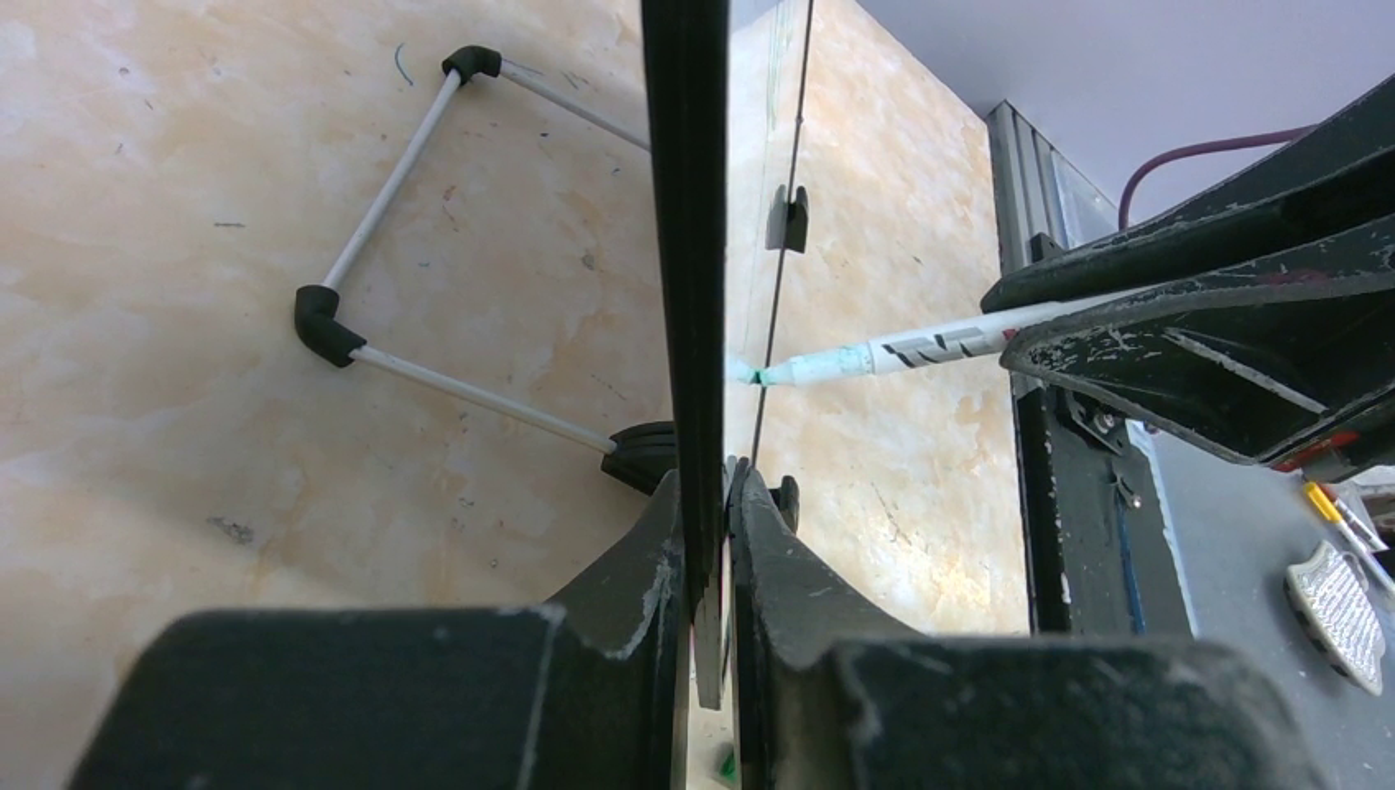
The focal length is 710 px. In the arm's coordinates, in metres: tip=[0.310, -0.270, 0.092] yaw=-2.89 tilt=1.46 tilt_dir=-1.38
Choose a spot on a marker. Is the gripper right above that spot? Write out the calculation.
Marker: pixel (976, 336)
Going straight down, the gripper lands at: (566, 595)
Error right in the picture ≈ 0.060 m
Error up in the picture ≈ 0.044 m
Picture right, in the arm's axes = (cos(yaw), sin(yaw)) = (cos(-2.89), sin(-2.89)) = (-0.969, -0.249)
Picture up, in the arm's axes = (-sin(yaw), cos(yaw)) = (0.249, -0.969)
Move = error right × picture right + error up × picture up = 0.060 × (-0.969, -0.249) + 0.044 × (0.249, -0.969) = (-0.047, -0.058) m
New position = tip + move = (0.310, -0.270) + (-0.047, -0.058) = (0.263, -0.328) m
Distance to move = √((-0.047)² + (-0.058)²) = 0.075 m
Lined up (within 0.02 m)? 0.075 ≥ 0.02, so no
